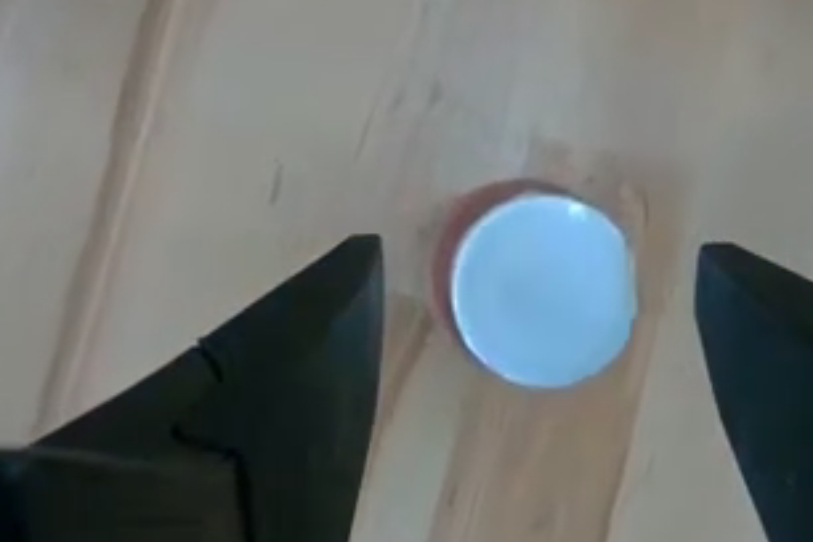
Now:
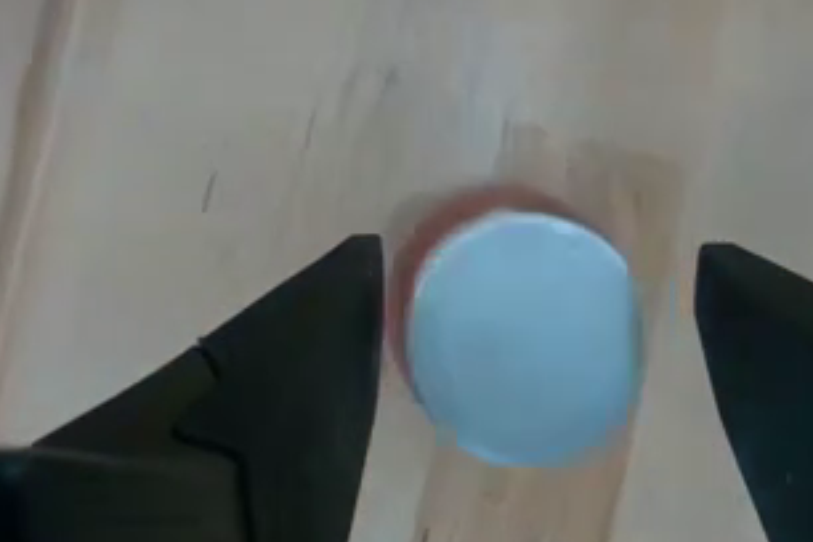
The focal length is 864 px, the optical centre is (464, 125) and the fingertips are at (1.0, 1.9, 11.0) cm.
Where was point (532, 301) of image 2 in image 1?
[552, 265]
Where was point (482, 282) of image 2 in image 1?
[508, 250]
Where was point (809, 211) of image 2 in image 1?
[799, 215]
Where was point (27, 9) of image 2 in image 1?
[126, 29]
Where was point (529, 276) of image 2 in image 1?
[546, 247]
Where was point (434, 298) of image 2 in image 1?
[476, 261]
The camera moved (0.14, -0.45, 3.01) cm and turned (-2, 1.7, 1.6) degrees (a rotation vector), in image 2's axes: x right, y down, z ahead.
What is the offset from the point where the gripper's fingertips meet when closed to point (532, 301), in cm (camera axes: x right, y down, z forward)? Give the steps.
In image 1: (552, 265)
Lens distortion: small
Without the rotation = (552, 265) rotated by (2, -1.7, -1.6) degrees = (529, 232)
Shift in y = 232 − 301 = -69 px
Pixels from centre = 232 − 125 = 107 px
Depth = (focal length × move down − pixels from centre × move ahead) ÷ shift = (864 × (-0.45) − 107 × 3.01) ÷ (-69) = (-388.8 − 322.07) ÷ (-69) = -710.87 ÷ (-69) = 10.3 cm
Right of the camera = (x − centre x) × depth ÷ focal length = (532 − 464) × 10.3 ÷ 864 = 0.8 cm
Down from the camera = (y − centre y) × depth ÷ focal length = (301 − 125) × 10.3 ÷ 864 = 2.1 cm
Offset = (right, down, depth) − fingertips = (0.8, 2.1, 10.3) − (1.0, 1.9, 11.0) = (-0.2, 0.2, -0.7) cm
If I closed now, would that point be between the fingertips? yes
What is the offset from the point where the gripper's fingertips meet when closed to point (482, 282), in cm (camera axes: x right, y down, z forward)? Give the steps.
In image 1: (508, 250)
Lens distortion: small
Without the rotation = (508, 250) rotated by (2, -1.7, -1.6) degrees = (485, 218)
Shift in y = 218 − 282 = -64 px
Pixels from centre = 218 − 125 = 93 px
Depth = (focal length × move down − pixels from centre × move ahead) ÷ shift = (864 × (-0.45) − 93 × 3.01) ÷ (-64) = (-388.8 − 279.93) ÷ (-64) = -668.73 ÷ (-64) = 10.4 cm
Right of the camera = (x − centre x) × depth ÷ focal length = (482 − 464) × 10.4 ÷ 864 = 0.2 cm
Down from the camera = (y − centre y) × depth ÷ focal length = (282 − 125) × 10.4 ÷ 864 = 1.9 cm
Offset = (right, down, depth) − fingertips = (0.2, 1.9, 10.4) − (1.0, 1.9, 11.0) = (-0.8, 0.0, -0.6) cm
If I closed now, would that point be between the fingertips? yes
